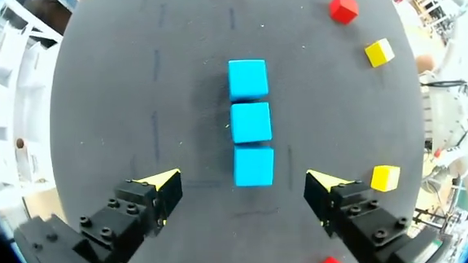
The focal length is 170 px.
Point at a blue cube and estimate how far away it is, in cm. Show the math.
Position in the image: (247, 74)
Edge pixels: (246, 59), (249, 100)
Apparent size = √((249 - 246)² + (100 - 59)²) = 41 px
Actual size ≈ 3.4 cm
Distance = focal length × actual size / apparent size = 170 × 3.4 / 41 = 14.1 cm
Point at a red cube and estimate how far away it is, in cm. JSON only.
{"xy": [343, 6], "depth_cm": 16.2}
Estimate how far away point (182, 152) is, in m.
0.154
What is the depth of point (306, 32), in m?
0.182
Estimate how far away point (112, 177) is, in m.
0.141
